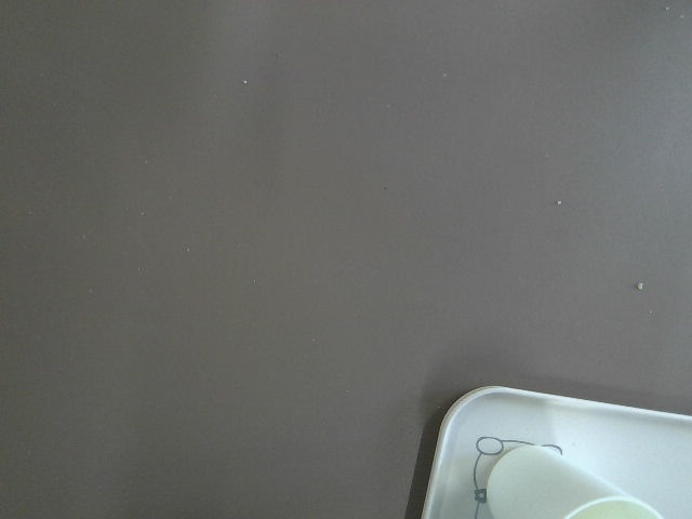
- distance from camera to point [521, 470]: 30.4 cm
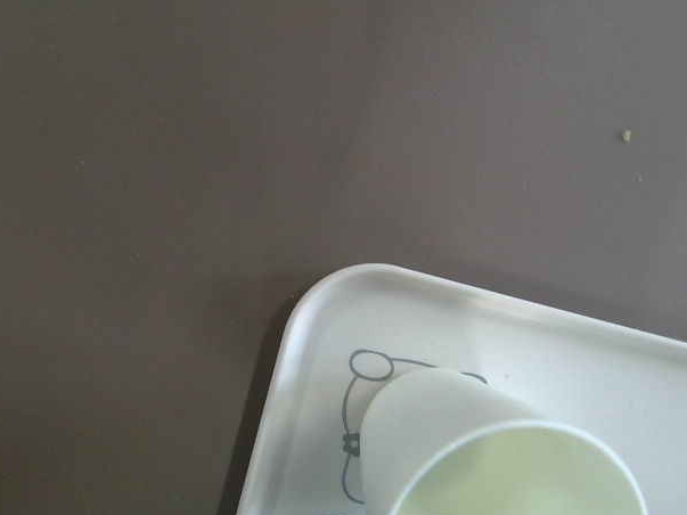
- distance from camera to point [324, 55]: 20.5 cm
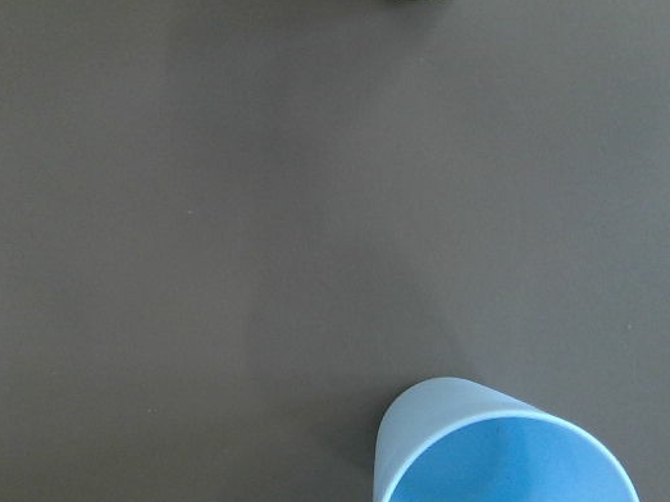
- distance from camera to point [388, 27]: 23.9 cm
